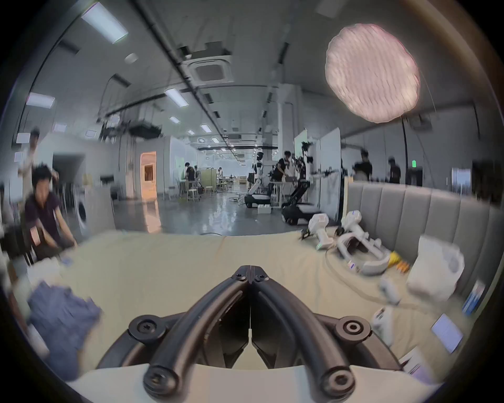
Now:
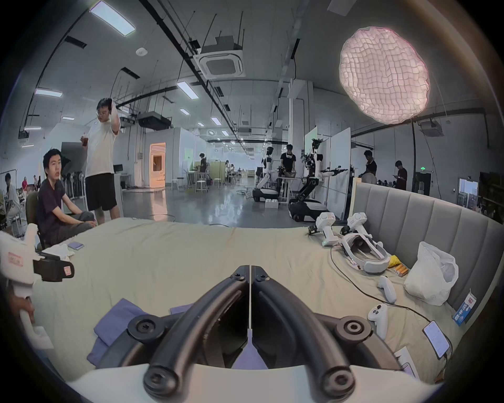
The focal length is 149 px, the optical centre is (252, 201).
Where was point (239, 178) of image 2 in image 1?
[231, 185]
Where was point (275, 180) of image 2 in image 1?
[267, 185]
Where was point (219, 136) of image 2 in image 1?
[209, 143]
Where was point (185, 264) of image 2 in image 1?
[173, 275]
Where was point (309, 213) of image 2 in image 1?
[303, 216]
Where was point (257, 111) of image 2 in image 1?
[246, 117]
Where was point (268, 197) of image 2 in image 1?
[260, 202]
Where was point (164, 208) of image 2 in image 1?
[157, 218]
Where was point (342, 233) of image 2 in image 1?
[337, 234]
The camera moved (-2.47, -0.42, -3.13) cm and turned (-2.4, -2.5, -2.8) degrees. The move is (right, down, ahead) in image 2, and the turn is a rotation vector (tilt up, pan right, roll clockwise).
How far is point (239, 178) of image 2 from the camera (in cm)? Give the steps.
Match in image 1: (231, 185)
Lens distortion: small
Without the rotation = (231, 185) rotated by (2.4, 2.5, 2.8) degrees = (238, 178)
Disparity in x = 238 - 239 = -1 px, too small to triangulate
Depth ~ 657.1 cm
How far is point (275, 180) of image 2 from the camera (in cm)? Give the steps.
Match in image 1: (267, 185)
Lens distortion: small
Without the rotation = (267, 185) rotated by (2.4, 2.5, 2.8) degrees = (275, 179)
Disparity in y = 179 - 180 = -1 px, too small to triangulate
Depth ~ 416.9 cm
